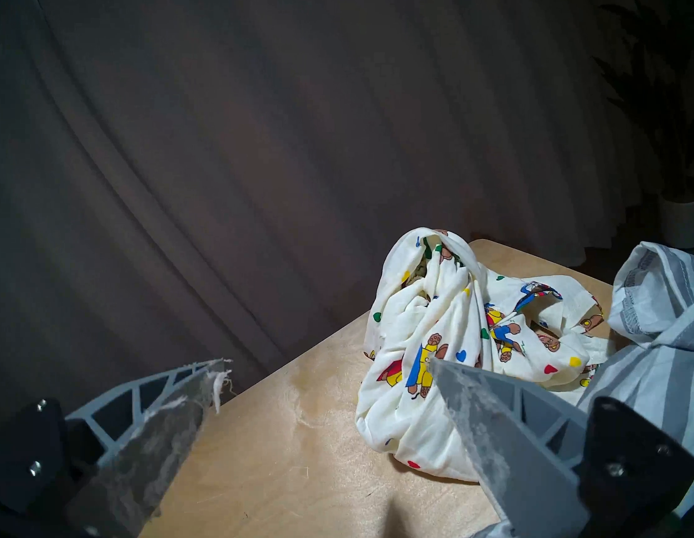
From where this photo was taken, how far away is the cream cloth located at (426, 319)? A rough figure will do. Tell me briefly.
Answer:
It's 23cm away.
Distance from camera: which is greater, the spot at (546, 222) or the spot at (188, 321)? Tell me briefly.
Answer:
Farther: the spot at (546, 222)
How far does the spot at (129, 220) lie from the point of view of this shot? A rough figure will do. Tell me briefly.
Answer:
I'd estimate 72cm.
Depth-wise, which is further back, the spot at (53, 134) or the spot at (342, 15)? Tell me briefly.
Answer:
My answer is the spot at (342, 15).
